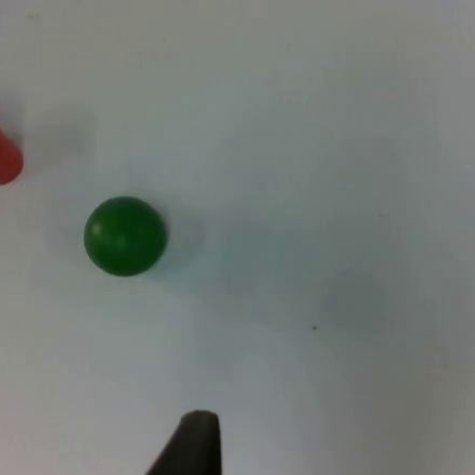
(1) Exceeds 2.3 cm in width: the green ball at column 125, row 236? Return a boolean.
Solution: true
(2) I want to know how far the green ball at column 125, row 236 is from the camera. Give it in centimetres. Leave out the unit.
Solution: 35.0
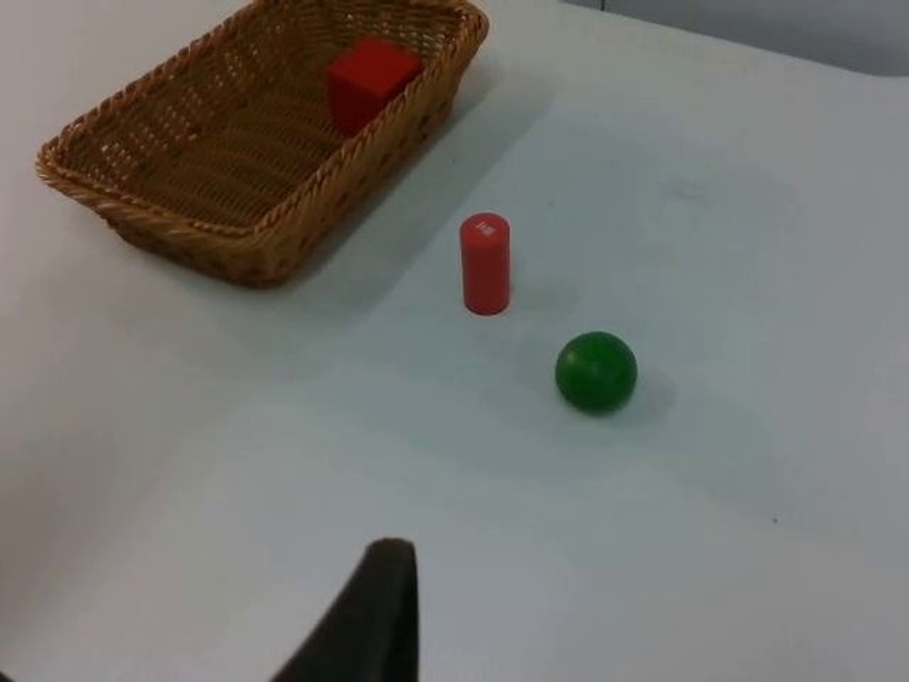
(3) Exceeds 4 cm in width: the cube at column 371, row 80? Return a boolean.
Solution: true
(4) I want to know how far the basket at column 215, row 235 is from the camera. Give it in centimetres. Leave out the unit.
Solution: 49.3
